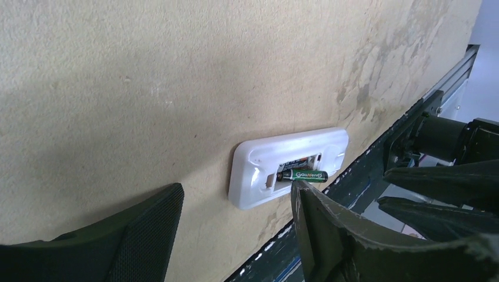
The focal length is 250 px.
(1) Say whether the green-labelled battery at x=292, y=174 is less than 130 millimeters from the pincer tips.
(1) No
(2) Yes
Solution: (2) Yes
